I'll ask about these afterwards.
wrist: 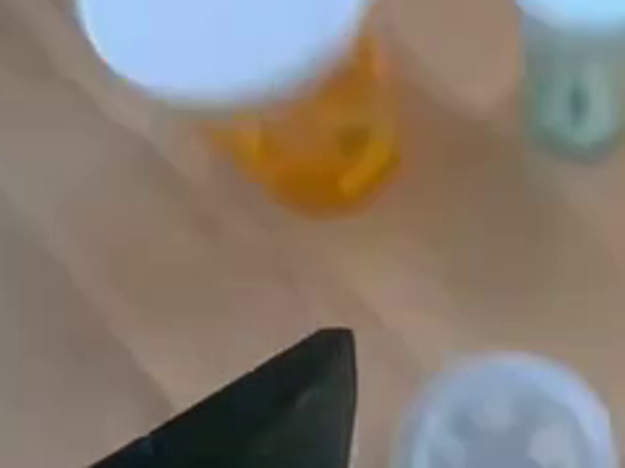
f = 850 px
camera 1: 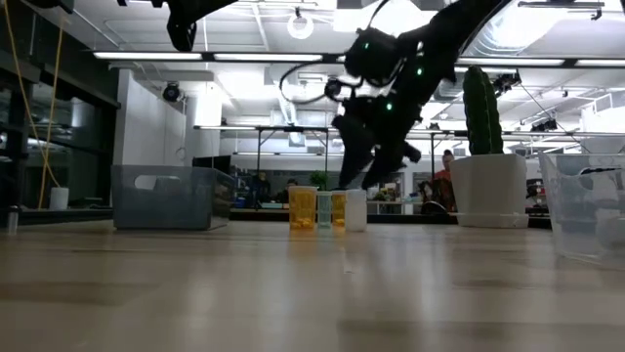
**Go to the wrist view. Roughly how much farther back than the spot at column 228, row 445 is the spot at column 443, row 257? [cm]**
~10.3 centimeters

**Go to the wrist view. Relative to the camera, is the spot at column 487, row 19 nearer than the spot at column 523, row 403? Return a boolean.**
false

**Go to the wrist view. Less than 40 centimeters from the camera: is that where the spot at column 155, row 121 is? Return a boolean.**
true

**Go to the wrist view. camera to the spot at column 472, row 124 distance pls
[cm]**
~18.4 centimeters

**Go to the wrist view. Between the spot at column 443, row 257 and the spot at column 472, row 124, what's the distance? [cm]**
~3.1 centimeters

